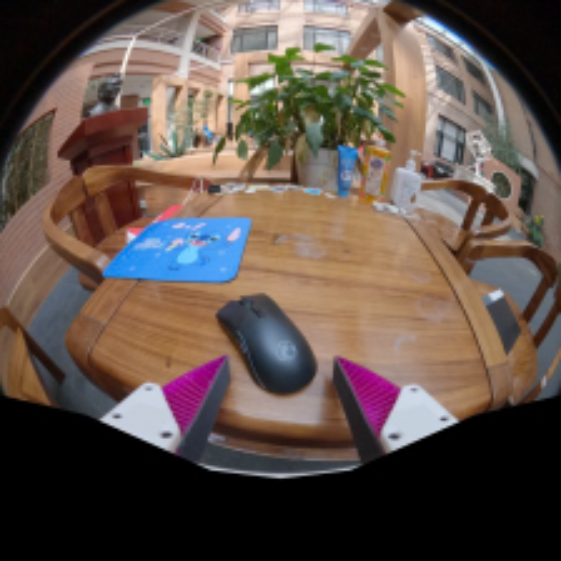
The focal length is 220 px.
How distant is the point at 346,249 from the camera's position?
373mm

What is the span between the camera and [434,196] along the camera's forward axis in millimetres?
3430

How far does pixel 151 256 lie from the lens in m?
0.333

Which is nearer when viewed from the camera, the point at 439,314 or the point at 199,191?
the point at 439,314

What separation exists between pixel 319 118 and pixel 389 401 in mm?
1099

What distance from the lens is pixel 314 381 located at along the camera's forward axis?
0.621 feet

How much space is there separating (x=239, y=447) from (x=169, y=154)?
3.477 metres

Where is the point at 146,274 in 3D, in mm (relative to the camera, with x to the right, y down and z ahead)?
(-209, -9, 296)

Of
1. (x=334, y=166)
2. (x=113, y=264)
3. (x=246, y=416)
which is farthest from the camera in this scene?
(x=334, y=166)

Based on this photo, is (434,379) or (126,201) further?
(126,201)

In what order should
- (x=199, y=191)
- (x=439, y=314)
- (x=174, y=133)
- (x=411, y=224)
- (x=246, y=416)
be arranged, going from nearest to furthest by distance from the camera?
1. (x=246, y=416)
2. (x=439, y=314)
3. (x=411, y=224)
4. (x=199, y=191)
5. (x=174, y=133)

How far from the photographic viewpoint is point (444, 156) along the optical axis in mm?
4929

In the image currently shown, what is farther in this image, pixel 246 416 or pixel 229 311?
pixel 229 311

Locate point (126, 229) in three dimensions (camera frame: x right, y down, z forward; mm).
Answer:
(-745, -244, 843)

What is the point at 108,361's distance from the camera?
6.97 inches

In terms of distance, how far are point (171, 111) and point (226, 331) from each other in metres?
6.573

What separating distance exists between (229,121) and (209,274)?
721.6 cm

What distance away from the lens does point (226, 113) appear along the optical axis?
17.087ft

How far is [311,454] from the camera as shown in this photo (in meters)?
0.157

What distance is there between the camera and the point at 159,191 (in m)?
1.785

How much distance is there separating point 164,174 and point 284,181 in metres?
0.983

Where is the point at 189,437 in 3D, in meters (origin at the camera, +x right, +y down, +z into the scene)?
(-0.039, 0.066, 0.068)

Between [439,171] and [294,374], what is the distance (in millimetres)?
7598
